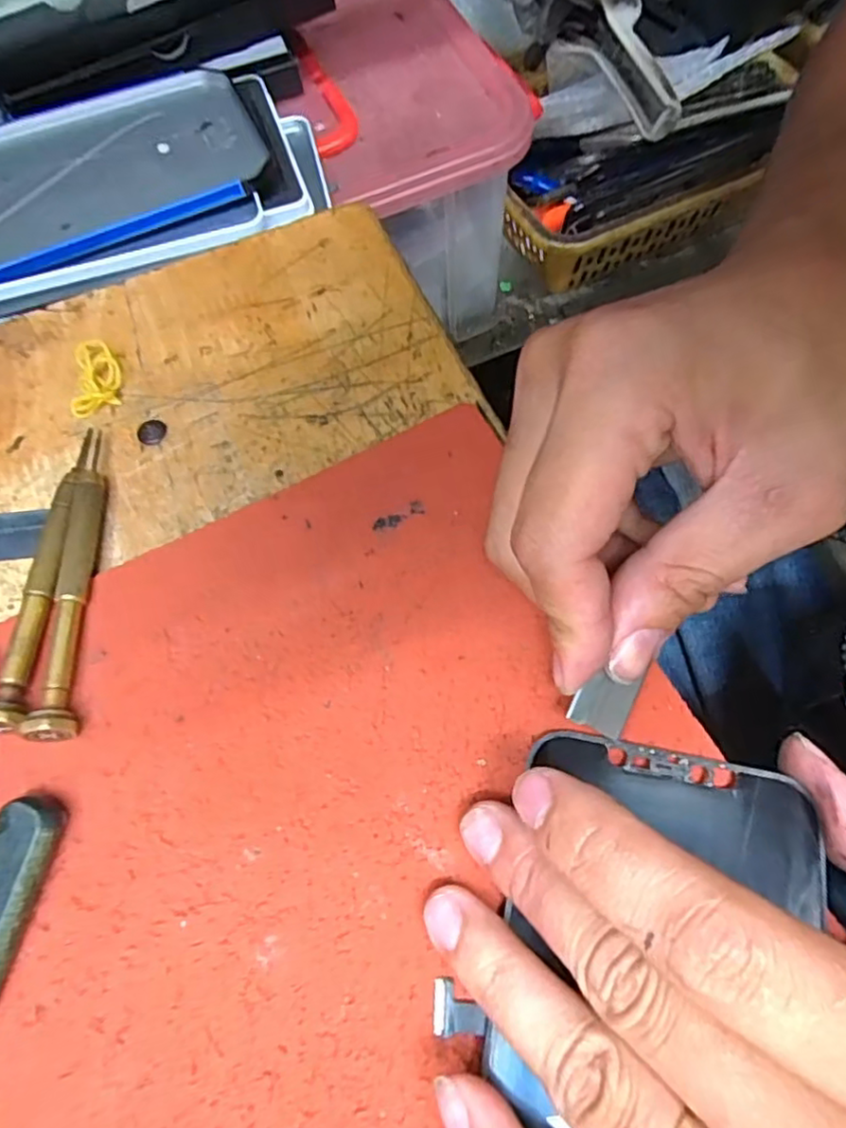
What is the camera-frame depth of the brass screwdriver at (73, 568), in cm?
20.4
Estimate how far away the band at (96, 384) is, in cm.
24.1
